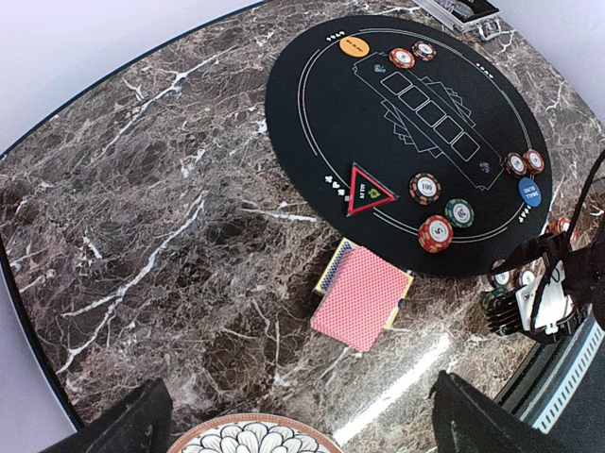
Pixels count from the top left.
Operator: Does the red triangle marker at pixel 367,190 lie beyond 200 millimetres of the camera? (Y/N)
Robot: Y
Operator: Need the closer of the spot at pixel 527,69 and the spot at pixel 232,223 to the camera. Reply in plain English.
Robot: The nearer to the camera, of the spot at pixel 527,69 and the spot at pixel 232,223, is the spot at pixel 232,223.
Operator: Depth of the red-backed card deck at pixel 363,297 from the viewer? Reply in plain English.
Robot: In camera coordinates, the red-backed card deck at pixel 363,297 has a depth of 309 millimetres.
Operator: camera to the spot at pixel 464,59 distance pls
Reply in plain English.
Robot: From where the picture was taken, the spot at pixel 464,59 is about 488 millimetres away.
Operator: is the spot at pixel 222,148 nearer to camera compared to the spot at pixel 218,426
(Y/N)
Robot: N
